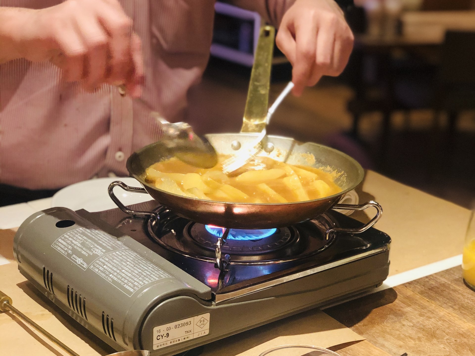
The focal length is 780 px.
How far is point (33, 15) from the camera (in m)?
0.798
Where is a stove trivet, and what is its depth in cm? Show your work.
Pixel: (221, 242)
Edge pixels: (114, 202), (374, 223)
Size in the image = sqrt((374 - 114)^2 + (223 - 202)^2) = 261 px
Physical size: about 26.7 cm
Depth = focal length * physical size / size in the image = 780 * 26.7 / 261 = 79.8 cm
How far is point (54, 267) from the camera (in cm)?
75.2
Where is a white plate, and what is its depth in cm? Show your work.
Pixel: (97, 195)
Edge pixels: (53, 198), (149, 195)
Size in the image = sqrt((149 - 53)^2 + (198 - 195)^2) = 96 px
Physical size: about 12.3 cm
Depth = focal length * physical size / size in the image = 780 * 12.3 / 96 = 99.9 cm
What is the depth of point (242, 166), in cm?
90.4
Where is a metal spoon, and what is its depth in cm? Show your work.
Pixel: (184, 141)
Edge pixels: (119, 86), (213, 166)
Size in the image = sqrt((213 - 119)^2 + (166 - 86)^2) = 123 px
Physical size: about 14.2 cm
Depth = focal length * physical size / size in the image = 780 * 14.2 / 123 = 90.0 cm
